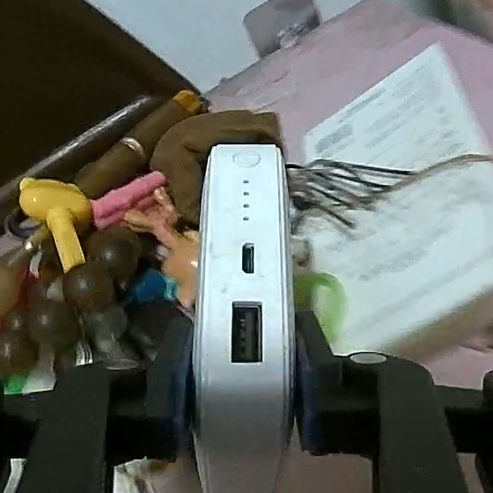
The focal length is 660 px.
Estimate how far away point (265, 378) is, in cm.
10.7
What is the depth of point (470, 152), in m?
0.23
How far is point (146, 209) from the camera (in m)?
0.33
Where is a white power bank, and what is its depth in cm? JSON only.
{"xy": [245, 329], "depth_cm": 11.3}
